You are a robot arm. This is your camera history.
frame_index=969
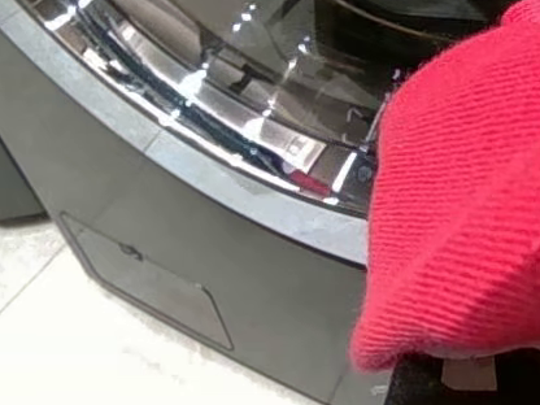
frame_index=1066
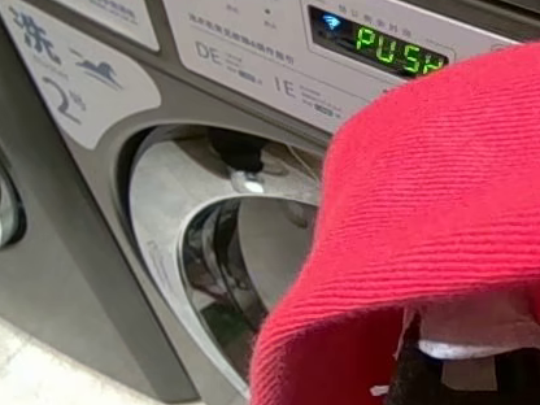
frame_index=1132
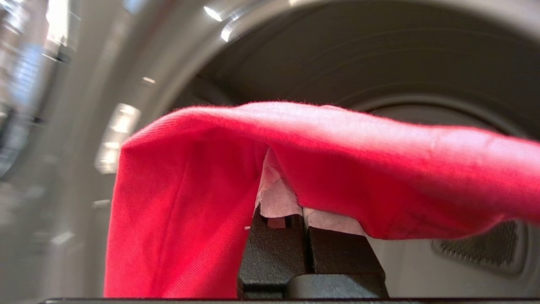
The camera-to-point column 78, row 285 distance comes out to 12 in.
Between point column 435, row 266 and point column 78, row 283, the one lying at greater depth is point column 435, row 266.
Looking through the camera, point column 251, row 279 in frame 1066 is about 28 in away.
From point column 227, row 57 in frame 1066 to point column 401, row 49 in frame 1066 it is 5 in.
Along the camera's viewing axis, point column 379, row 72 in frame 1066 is 15 in out.
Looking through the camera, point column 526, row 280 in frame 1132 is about 21 in away.
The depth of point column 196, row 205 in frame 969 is 23 in.
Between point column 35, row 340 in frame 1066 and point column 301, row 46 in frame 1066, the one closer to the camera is point column 301, row 46 in frame 1066.
